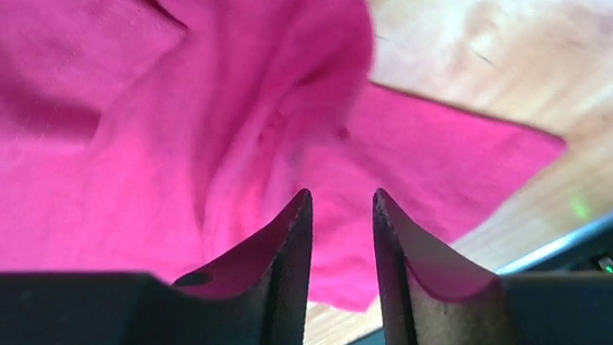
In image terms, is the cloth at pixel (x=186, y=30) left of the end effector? Yep
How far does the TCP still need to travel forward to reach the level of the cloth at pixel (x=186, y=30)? 0.045 metres along the approach axis.
